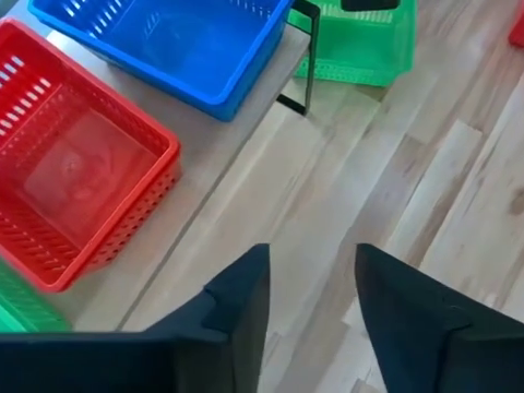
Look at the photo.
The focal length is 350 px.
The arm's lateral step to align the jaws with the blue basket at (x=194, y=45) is 0.08 m to the left.
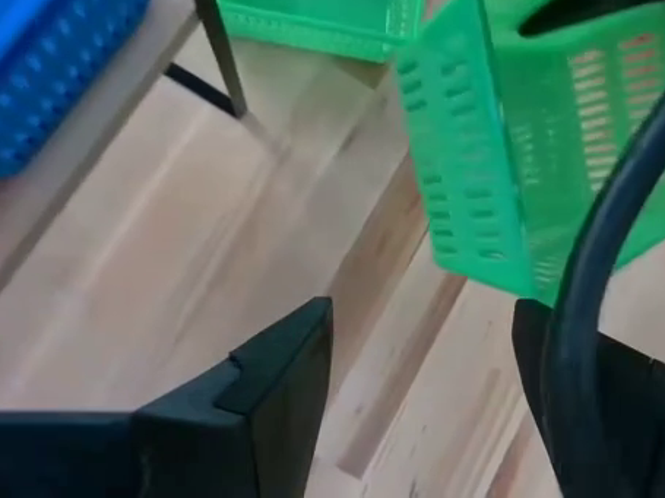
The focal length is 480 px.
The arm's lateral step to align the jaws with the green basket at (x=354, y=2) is 0.04 m to the left.
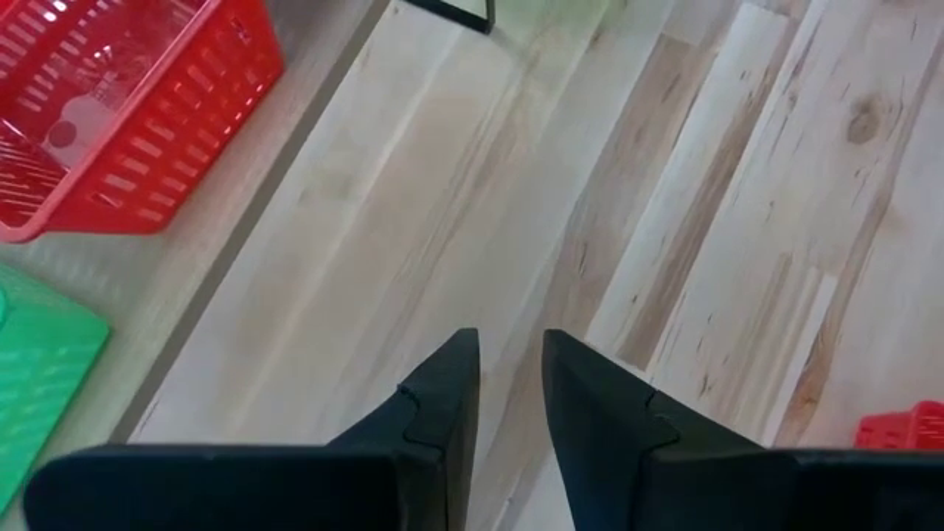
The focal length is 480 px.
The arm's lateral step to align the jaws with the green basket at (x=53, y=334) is 0.15 m to the left.
